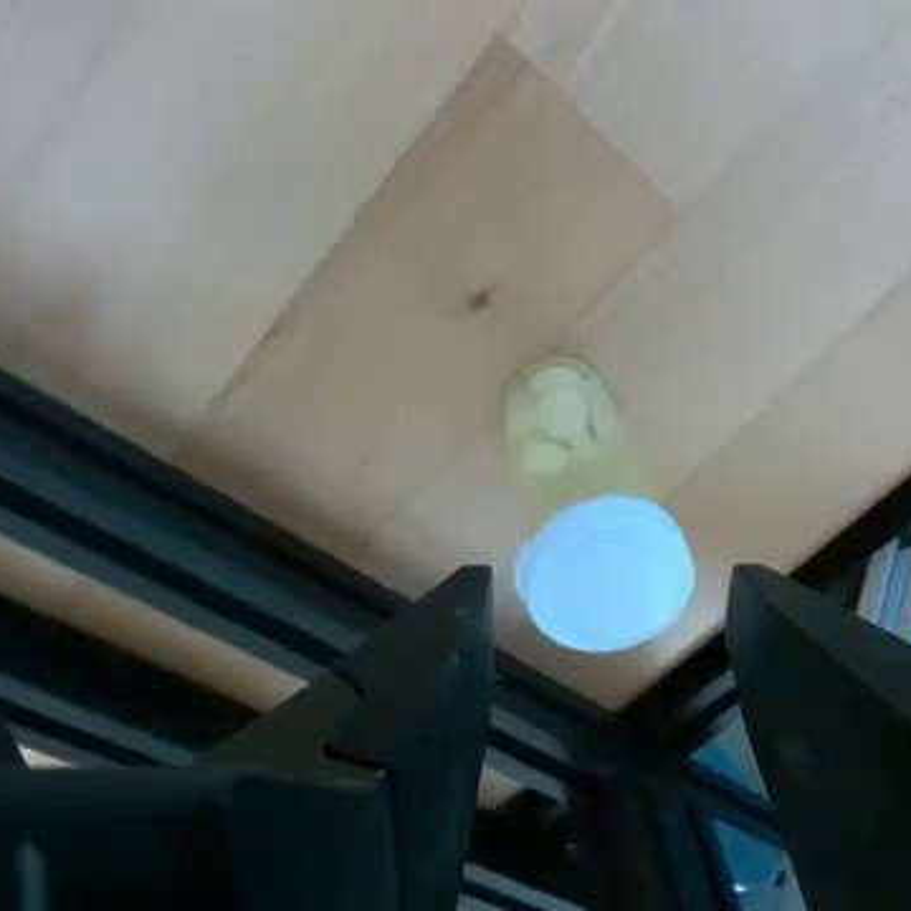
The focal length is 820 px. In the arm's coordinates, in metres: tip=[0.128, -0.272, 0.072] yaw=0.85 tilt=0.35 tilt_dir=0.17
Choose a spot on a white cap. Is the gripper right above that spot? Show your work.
White cap: at (603, 565)
Going straight down, the gripper lands at: (560, 535)
Error right in the image ≈ 0.006 m
Error up in the image ≈ -0.005 m
Image right, in the arm's axes = (cos(yaw), sin(yaw)) = (cos(0.85), sin(0.85)) = (0.660, 0.751)
Image up, in the arm's axes = (-sin(yaw), cos(yaw)) = (-0.751, 0.660)
Move = error right × image right + error up × image up = 0.006 × (0.660, 0.751) + (-0.005) × (-0.751, 0.660) = (0.008, 0.001) m
New position = tip + move = (0.128, -0.272) + (0.008, 0.001) = (0.136, -0.271) m
Length of the move = √(0.008² + 0.001²) = 0.008 m
Lined up (within 0.02 m)? 0.008 < 0.02, so yes
